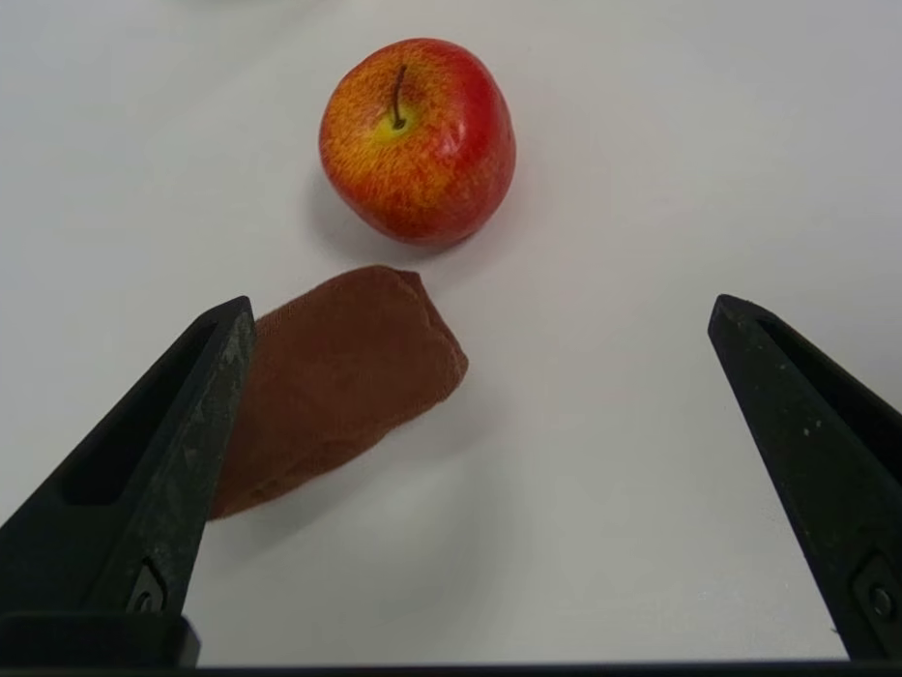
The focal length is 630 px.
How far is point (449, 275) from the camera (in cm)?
28.7
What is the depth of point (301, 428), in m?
0.221
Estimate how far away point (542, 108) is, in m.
0.296
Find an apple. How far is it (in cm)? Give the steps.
Pixel: (416, 129)
Endpoints: (351, 70), (493, 212)
Apparent span = √((493 − 351)² + (212 − 70)²) = 201 px
True span ≈ 8.0 cm
Distance = focal length × true span ÷ apparent span = 630 × 8.0 ÷ 201 = 25.1 cm
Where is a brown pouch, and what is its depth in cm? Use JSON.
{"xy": [360, 361], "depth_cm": 21.7}
